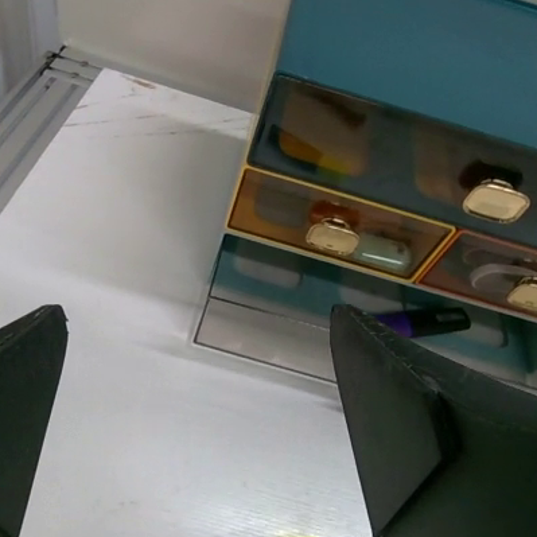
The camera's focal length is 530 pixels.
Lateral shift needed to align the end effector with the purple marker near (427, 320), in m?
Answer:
Right 0.207 meters
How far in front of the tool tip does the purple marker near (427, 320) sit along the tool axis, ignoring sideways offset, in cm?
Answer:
18.4 centimeters
